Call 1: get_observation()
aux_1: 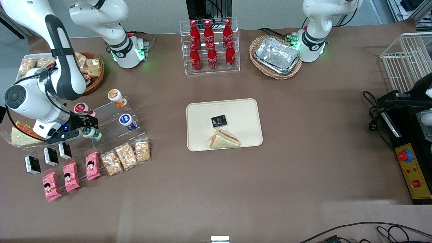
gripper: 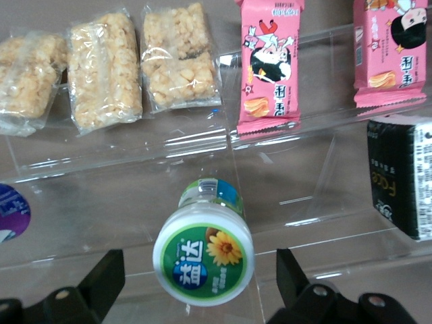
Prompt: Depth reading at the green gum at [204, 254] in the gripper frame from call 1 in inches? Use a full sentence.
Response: The scene depth at the green gum at [204, 254] in the gripper frame from call 1 is 5.3 inches.

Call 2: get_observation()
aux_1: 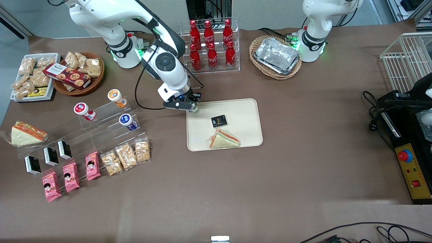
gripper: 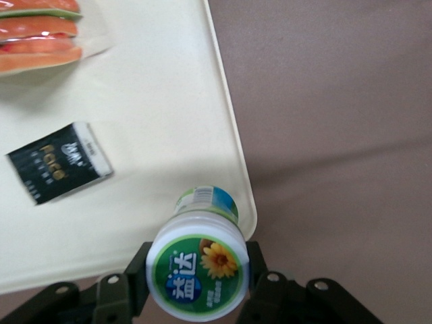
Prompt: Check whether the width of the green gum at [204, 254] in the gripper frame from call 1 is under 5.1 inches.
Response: Yes.

